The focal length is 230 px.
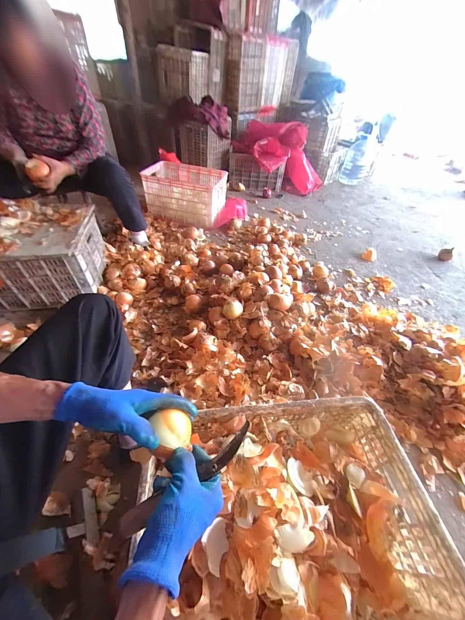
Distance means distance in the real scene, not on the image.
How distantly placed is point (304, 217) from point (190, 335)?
1102 mm

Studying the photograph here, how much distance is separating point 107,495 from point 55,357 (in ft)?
1.33

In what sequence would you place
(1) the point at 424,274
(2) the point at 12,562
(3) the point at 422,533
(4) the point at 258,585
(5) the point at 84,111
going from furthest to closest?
1. (1) the point at 424,274
2. (5) the point at 84,111
3. (3) the point at 422,533
4. (4) the point at 258,585
5. (2) the point at 12,562

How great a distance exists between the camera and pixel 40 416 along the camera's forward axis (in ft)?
1.05

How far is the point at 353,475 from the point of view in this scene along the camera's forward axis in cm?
48.6

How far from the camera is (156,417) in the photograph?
0.34 meters

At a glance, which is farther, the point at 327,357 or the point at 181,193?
the point at 181,193

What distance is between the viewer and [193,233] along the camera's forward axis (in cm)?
123.1

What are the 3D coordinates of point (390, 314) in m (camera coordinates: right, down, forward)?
(0.596, 0.016, 0.882)

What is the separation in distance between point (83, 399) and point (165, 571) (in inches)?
8.25

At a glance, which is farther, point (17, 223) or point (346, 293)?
point (346, 293)

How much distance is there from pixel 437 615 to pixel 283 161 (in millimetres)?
1739

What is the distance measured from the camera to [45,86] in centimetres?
70.1

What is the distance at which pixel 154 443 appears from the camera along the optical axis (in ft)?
1.02

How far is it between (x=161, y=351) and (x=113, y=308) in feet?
1.32

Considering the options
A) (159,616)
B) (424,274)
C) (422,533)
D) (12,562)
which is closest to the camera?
(159,616)

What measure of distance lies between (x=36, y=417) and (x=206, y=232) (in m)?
1.16

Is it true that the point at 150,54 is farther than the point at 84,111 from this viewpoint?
Yes

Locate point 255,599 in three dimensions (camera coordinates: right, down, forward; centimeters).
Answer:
(3.4, 42.7, 34.5)

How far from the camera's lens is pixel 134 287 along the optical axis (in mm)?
991

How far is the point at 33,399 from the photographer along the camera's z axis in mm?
311

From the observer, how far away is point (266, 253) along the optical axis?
3.726 ft

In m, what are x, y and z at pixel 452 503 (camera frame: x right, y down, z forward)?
(0.550, 0.483, 0.584)
